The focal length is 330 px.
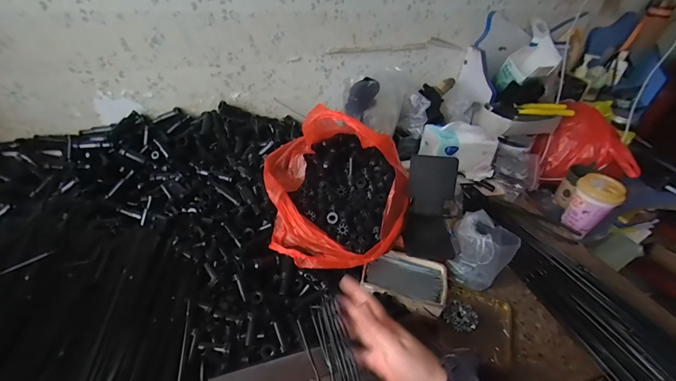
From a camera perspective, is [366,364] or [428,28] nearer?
[366,364]

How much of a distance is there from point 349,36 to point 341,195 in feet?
1.251

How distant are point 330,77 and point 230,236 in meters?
0.453

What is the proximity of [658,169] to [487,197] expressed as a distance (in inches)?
25.59

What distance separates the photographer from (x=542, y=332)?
1.594ft

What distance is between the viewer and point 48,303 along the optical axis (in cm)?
36.5

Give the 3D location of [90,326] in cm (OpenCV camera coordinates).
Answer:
(-27.9, 15.3, 36.9)

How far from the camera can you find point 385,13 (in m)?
0.710

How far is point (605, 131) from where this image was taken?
0.815 m

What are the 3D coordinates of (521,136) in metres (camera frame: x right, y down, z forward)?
(0.456, -0.134, 0.811)

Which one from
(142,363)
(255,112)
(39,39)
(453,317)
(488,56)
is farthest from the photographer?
(488,56)

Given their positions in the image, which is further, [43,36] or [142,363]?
[43,36]

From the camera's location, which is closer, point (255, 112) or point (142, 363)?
point (142, 363)

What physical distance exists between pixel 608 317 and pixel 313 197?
0.484 meters

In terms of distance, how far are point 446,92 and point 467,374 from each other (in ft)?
2.190

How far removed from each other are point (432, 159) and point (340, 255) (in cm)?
21.4

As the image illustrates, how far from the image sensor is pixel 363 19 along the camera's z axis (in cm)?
70.5

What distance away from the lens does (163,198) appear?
0.547 metres

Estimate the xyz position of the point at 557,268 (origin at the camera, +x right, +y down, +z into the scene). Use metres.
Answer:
(0.374, 0.133, 0.556)

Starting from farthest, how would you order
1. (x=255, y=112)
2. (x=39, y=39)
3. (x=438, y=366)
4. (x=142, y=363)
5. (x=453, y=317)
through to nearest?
(x=255, y=112)
(x=39, y=39)
(x=453, y=317)
(x=142, y=363)
(x=438, y=366)

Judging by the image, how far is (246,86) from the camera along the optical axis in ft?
2.318

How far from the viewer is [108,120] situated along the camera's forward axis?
646mm

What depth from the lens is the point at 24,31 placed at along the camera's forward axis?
532mm
